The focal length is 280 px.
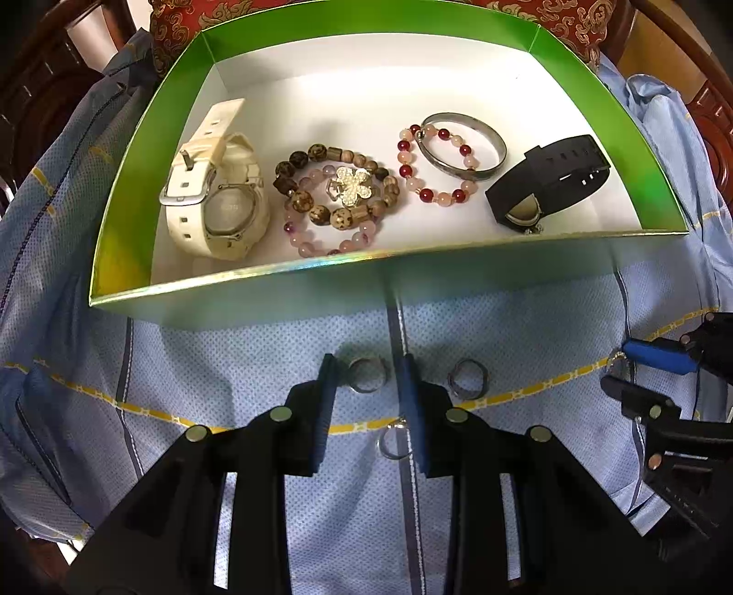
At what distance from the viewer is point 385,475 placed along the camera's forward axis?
0.11m

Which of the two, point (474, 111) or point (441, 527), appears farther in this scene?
point (474, 111)

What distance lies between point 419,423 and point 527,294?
0.10 metres

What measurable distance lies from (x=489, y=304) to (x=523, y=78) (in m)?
0.21

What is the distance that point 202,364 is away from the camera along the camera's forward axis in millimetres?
125

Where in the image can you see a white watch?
[215,201]

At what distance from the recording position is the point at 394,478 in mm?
112

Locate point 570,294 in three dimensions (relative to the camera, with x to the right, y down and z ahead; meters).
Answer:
(0.118, 0.001, 0.133)

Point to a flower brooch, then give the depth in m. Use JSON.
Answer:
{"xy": [352, 184], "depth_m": 0.140}

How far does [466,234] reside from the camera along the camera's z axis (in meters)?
0.14

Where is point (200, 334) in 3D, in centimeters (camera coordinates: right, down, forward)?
(-8.7, 2.2, 12.8)

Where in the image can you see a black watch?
(550, 178)

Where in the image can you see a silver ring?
(367,373)

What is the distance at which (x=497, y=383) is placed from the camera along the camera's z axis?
12.5 cm

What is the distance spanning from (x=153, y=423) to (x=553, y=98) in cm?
36.3

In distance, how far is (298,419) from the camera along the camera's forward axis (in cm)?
7.7

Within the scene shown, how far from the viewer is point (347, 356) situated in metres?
0.13

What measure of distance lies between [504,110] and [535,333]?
17.2 cm

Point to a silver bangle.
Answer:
[480,137]

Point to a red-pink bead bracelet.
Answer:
(405, 171)

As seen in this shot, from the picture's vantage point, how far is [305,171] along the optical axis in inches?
5.81

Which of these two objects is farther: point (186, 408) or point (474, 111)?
point (474, 111)
